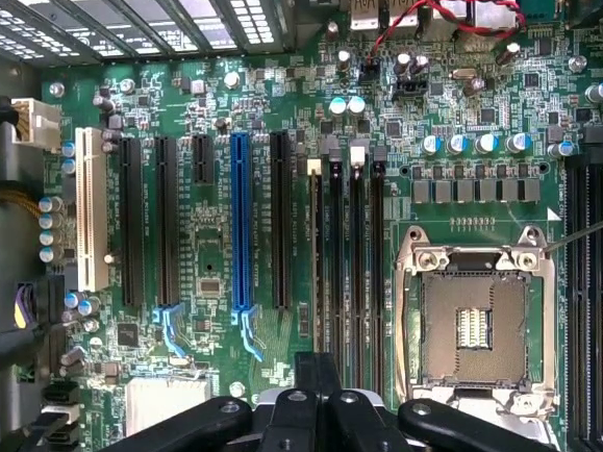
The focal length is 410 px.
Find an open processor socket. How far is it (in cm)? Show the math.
Position in the image: (475, 320)
Edge pixels: (395, 334), (554, 334)
Apparent size = 554 − 395 = 159 px
Real size ≈ 7.8 cm
Depth = focal length × real size / apparent size = 410 × 7.8 / 159 = 20.1 cm
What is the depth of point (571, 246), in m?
0.196
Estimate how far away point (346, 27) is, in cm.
20.9
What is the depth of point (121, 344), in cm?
22.8
